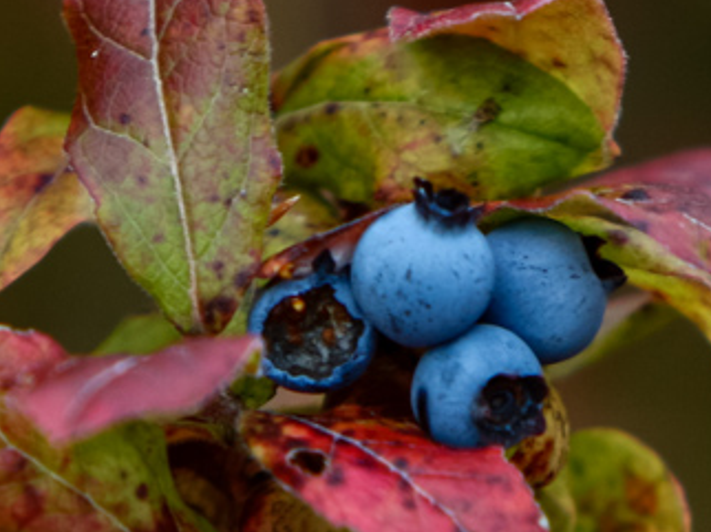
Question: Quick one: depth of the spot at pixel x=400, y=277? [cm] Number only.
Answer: 9.3

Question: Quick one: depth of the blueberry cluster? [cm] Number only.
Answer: 9.3

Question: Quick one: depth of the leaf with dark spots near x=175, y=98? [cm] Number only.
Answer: 9.3

